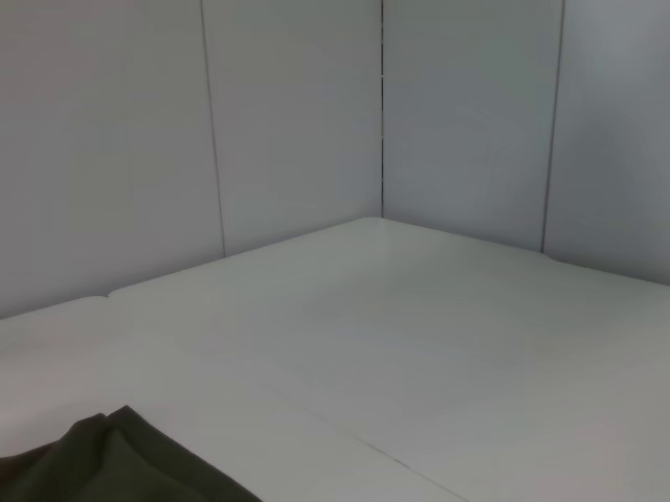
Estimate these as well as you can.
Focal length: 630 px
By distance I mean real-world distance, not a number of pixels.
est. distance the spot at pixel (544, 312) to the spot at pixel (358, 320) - 0.246 m
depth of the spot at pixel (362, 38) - 1.186 m
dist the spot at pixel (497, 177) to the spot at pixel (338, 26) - 0.394 m
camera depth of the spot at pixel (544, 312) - 0.841 m
